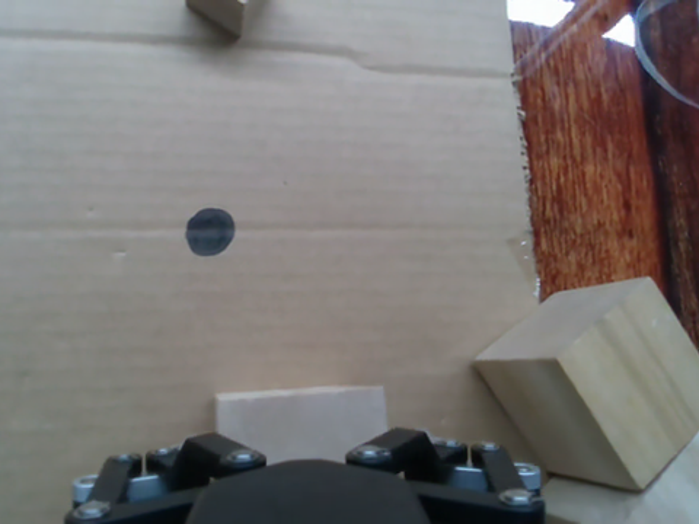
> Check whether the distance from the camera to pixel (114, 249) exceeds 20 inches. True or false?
False
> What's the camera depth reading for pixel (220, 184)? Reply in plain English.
Pixel (220, 184) sits about 11.5 inches away.
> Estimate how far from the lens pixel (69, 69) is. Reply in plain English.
11.3 inches from the camera.
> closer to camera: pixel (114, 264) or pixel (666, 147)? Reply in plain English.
Looks like pixel (114, 264).
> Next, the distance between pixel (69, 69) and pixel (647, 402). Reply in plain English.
Best guess: 10.9 inches.
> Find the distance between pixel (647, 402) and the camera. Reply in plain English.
It's 10.3 inches away.
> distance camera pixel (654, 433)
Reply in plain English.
It's roughly 10.2 inches from the lens.
